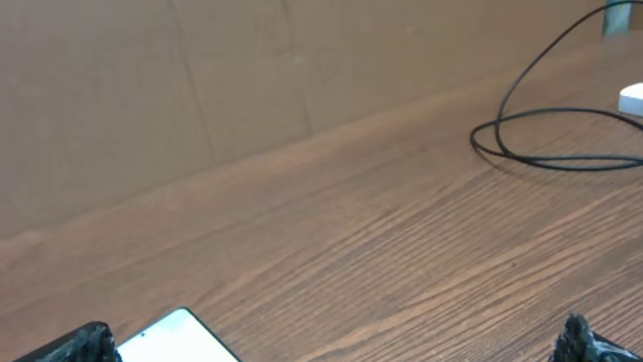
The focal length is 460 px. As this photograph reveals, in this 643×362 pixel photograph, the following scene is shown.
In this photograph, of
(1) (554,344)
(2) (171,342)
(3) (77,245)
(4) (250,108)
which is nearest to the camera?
(1) (554,344)

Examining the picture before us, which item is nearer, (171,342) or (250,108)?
(171,342)

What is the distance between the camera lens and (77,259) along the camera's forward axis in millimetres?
482

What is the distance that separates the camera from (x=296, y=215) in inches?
19.12

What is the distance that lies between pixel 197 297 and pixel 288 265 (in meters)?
0.08

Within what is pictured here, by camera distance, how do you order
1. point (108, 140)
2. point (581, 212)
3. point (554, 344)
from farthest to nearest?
point (108, 140), point (581, 212), point (554, 344)

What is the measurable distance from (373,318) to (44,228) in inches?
16.56

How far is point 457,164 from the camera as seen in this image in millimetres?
525

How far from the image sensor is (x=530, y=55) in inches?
32.83

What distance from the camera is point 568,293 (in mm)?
326

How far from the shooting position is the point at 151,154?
578mm

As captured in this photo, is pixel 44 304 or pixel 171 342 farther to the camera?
pixel 44 304

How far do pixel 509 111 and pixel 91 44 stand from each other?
0.53 m

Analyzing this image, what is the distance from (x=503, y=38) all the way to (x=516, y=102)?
0.620 ft

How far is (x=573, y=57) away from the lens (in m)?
0.80

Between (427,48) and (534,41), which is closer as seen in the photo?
(427,48)

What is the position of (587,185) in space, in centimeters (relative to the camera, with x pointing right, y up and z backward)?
(26.4, -0.5, -44.3)

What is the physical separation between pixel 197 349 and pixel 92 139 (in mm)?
320

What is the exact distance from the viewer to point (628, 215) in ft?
1.29

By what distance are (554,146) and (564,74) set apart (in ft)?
0.93

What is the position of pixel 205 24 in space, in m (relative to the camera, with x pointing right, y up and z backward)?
(-0.138, 0.187, -0.557)

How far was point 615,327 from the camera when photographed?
11.53 inches

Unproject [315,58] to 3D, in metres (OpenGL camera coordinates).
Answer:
(-0.007, 0.169, -0.638)
